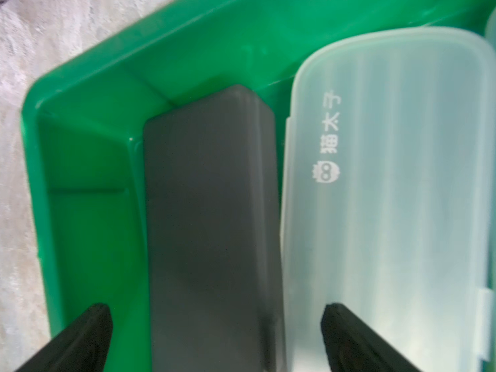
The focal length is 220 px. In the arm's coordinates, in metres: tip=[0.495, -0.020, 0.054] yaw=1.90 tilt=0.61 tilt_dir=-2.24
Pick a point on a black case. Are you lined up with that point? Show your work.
Black case: pixel (209, 144)
Spot straight below the gripper: (224, 302)
Gap right in the image ≈ -0.008 m
Gap up in the image ≈ 0.070 m
Image right, in the arm's axes = (cos(yaw), sin(yaw)) = (cos(1.90), sin(1.90)) = (-0.323, 0.946)
Image up, in the arm's axes = (-sin(yaw), cos(yaw)) = (-0.946, -0.323)
Move = gap right · image right + gap up · image up = -0.008 · (-0.323, 0.946) + 0.070 · (-0.946, -0.323) = (-0.064, -0.030) m
New position = tip + move = (0.495, -0.020) + (-0.064, -0.030) = (0.431, -0.050) m
Length of the move = √((-0.064)² + (-0.030)²) = 0.071 m
Lined up (within 0.02 m)? 0.071 ≥ 0.02, so no
